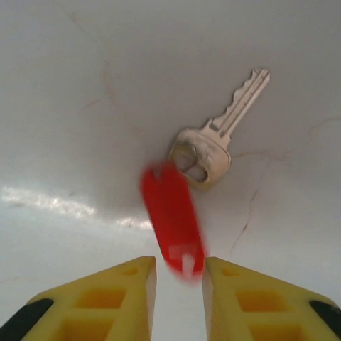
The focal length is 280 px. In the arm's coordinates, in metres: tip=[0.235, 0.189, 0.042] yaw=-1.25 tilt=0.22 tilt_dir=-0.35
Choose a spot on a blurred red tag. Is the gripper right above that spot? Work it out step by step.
Blurred red tag: at (172, 217)
Where the gripper would land: (174, 246)
Gap right in the picture ≈ -0.001 m
Gap up in the picture ≈ 0.011 m
Picture right, in the arm's axes = (cos(yaw), sin(yaw)) = (cos(-1.25), sin(-1.25)) = (0.315, -0.949)
Picture up, in the arm's axes = (-sin(yaw), cos(yaw)) = (0.949, 0.315)
Move = gap right × picture right + gap up × picture up = -0.001 × (0.315, -0.949) + 0.011 × (0.949, 0.315) = (0.010, 0.004) m
New position = tip + move = (0.235, 0.189) + (0.010, 0.004) = (0.245, 0.193) m
Length of the move = √(0.010² + 0.004²) = 0.011 m
Lined up (within 0.02 m)? 0.011 < 0.02, so yes
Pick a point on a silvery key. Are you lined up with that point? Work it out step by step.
Silvery key: at (224, 136)
Where the gripper would land: (174, 246)
Gap right in the picture ≈ 0.022 m
Gap up in the picture ≈ 0.040 m
Picture right, in the arm's axes = (cos(yaw), sin(yaw)) = (cos(-1.25), sin(-1.25)) = (0.315, -0.949)
Picture up, in the arm's axes = (-sin(yaw), cos(yaw)) = (0.949, 0.315)
Move = gap right × picture right + gap up × picture up = 0.022 × (0.315, -0.949) + 0.040 × (0.949, 0.315) = (0.045, -0.008) m
New position = tip + move = (0.235, 0.189) + (0.045, -0.008) = (0.280, 0.181) m
Length of the move = √(0.045² + (-0.008)²) = 0.046 m
Lined up (within 0.02 m)? 0.046 ≥ 0.02, so no
